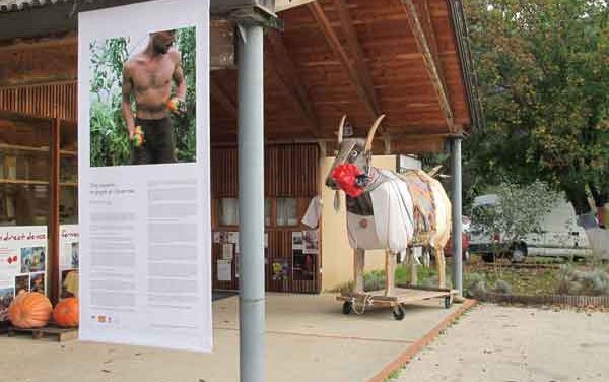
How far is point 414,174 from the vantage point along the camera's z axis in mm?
10867

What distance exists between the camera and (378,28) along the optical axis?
9.41 metres

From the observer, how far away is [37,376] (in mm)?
6301

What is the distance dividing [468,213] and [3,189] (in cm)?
2002

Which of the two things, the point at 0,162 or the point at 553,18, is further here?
the point at 553,18

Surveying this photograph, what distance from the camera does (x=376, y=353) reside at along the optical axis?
7.43 meters

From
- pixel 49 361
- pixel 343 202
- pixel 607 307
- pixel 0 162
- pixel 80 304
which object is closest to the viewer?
pixel 80 304

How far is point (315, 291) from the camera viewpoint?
40.9 feet

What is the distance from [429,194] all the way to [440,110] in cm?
136

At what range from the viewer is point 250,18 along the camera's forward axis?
4.76 m

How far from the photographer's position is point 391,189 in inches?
376

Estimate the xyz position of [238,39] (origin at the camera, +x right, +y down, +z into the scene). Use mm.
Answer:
(-473, -1081, 4879)

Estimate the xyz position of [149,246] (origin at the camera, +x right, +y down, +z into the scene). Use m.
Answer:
(-1.04, 0.37, 4.61)

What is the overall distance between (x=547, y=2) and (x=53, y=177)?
45.6 ft

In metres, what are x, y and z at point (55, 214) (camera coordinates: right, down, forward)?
(-3.21, 0.31, 8.82)

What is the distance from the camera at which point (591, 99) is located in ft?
56.3

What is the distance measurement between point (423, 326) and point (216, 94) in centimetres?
502

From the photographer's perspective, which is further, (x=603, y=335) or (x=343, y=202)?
(x=343, y=202)

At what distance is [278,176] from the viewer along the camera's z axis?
12.8 m

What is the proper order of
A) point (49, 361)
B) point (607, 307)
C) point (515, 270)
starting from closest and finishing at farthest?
1. point (49, 361)
2. point (607, 307)
3. point (515, 270)

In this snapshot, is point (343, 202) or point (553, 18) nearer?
point (343, 202)

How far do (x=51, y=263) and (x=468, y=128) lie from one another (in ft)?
22.8

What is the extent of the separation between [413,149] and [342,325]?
12.3 ft
